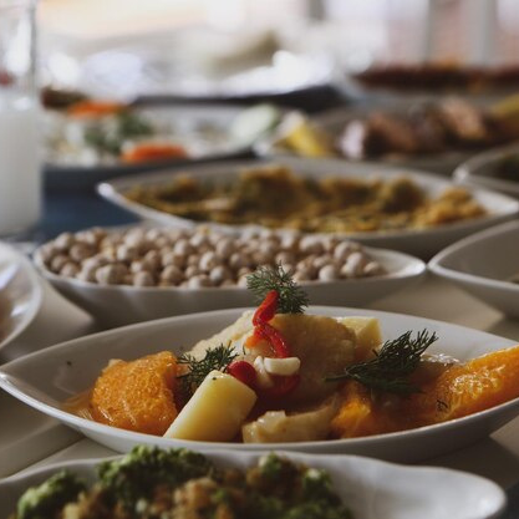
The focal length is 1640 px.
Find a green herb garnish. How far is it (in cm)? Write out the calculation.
Pixel: (391, 364)
Endpoints: (327, 381), (436, 340)
Span in pixels = sqrt((436 - 327)**2 + (381 - 340)**2) = 116 px
Actual span ~ 4.4 cm
Depth = focal length * actual span / span in pixels = 1640 * 4.4 / 116 = 62.2 cm
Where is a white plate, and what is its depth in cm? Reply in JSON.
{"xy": [186, 331], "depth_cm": 69.5}
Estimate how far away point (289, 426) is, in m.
0.59
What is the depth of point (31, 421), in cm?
66.4
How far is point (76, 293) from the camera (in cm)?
76.5
